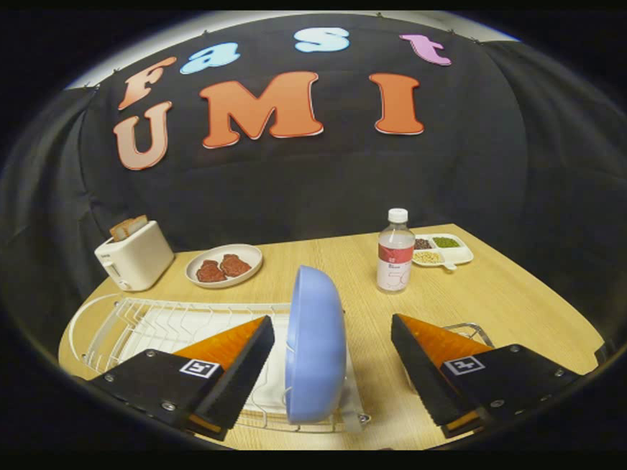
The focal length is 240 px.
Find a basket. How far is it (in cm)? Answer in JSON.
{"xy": [470, 329], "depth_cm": 27.9}
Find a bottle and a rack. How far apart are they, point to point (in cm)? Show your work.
Bottle: pixel (395, 254), depth ≈ 36.4 cm
Rack: pixel (147, 320), depth ≈ 34.8 cm
Difference across the image ≈ 49.4 cm
Depth difference = 36.4 − 34.8 = 1.6 cm
Distance = √(difference across the image² + depth difference²) = √(49.4² + 1.6²) = 49.4 cm
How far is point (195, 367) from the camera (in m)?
0.07
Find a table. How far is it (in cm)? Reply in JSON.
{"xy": [505, 302], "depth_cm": 32.2}
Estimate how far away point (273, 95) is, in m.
0.48
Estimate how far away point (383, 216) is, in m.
0.67
